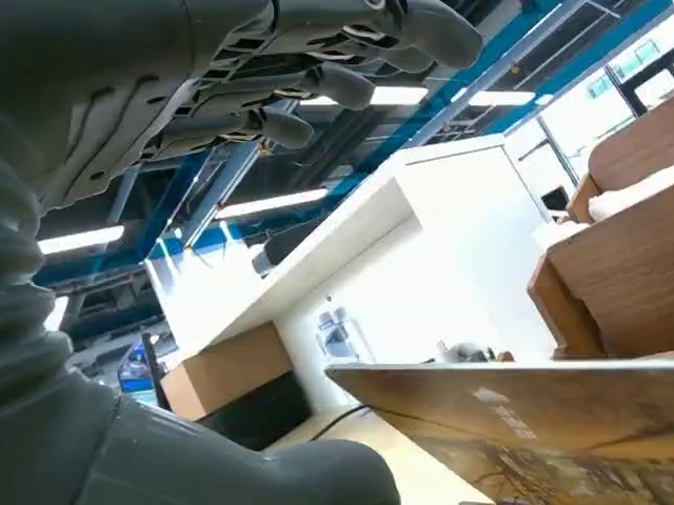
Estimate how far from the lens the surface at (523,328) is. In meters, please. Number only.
0.390

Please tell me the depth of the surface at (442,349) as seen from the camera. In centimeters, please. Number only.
60.7

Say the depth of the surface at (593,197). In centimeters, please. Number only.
19.4

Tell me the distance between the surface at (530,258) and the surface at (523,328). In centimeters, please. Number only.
9.1

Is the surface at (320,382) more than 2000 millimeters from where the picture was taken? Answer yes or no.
no

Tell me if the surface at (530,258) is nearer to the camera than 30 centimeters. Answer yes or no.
no

